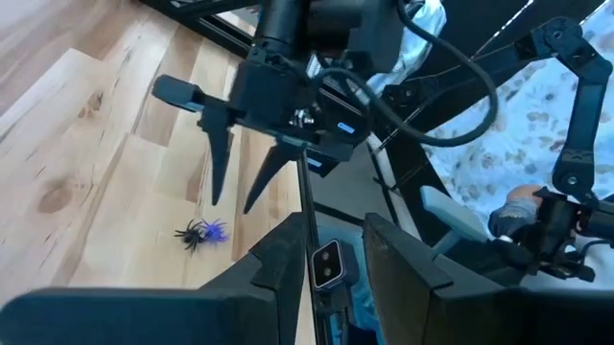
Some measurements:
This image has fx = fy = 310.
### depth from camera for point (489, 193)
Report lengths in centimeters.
186 centimeters

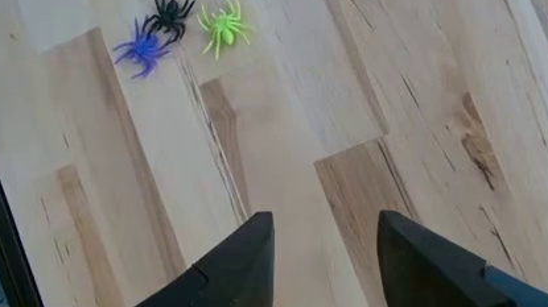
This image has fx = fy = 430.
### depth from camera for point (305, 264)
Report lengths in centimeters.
23 centimeters

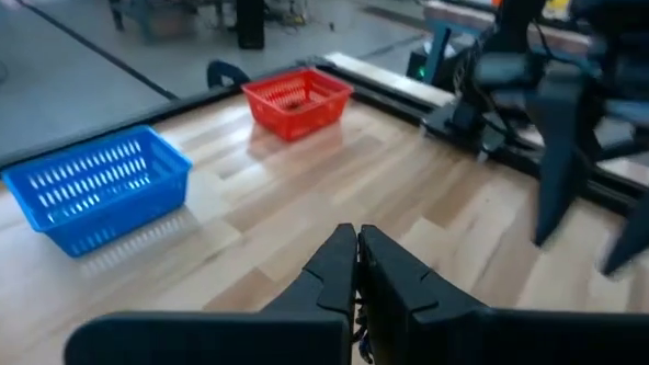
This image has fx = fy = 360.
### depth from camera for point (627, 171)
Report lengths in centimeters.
54 centimeters

